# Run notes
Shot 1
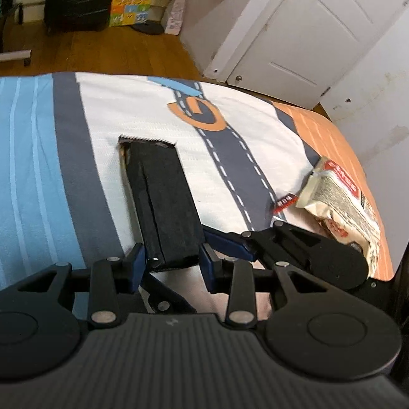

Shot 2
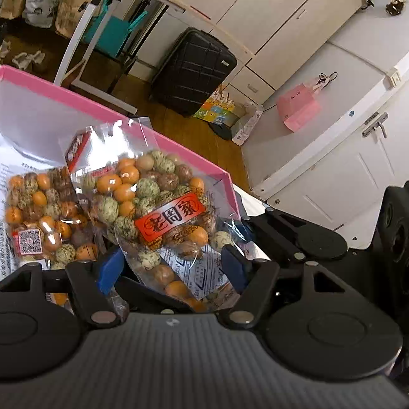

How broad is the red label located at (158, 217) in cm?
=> 1.4 cm.
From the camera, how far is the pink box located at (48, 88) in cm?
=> 17.8 cm.
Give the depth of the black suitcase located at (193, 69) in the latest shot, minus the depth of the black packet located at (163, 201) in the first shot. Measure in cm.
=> 101.7 cm.
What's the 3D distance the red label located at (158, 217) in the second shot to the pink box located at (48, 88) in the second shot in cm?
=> 15.9 cm.
